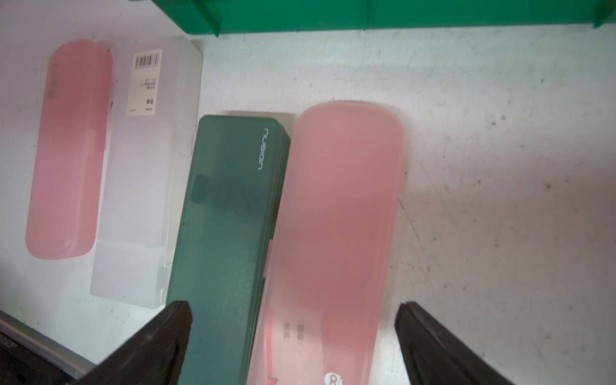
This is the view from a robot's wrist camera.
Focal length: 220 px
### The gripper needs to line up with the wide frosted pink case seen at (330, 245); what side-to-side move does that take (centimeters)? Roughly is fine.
2 cm to the right.

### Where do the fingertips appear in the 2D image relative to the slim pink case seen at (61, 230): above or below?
Below.

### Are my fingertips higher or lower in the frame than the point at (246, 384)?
Higher.

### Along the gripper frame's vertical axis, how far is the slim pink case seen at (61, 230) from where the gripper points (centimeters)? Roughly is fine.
4 cm down.

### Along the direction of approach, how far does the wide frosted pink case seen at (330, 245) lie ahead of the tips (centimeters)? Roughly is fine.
5 cm.

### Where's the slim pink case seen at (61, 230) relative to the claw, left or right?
Left.

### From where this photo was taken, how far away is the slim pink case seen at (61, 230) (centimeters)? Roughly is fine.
21 cm.

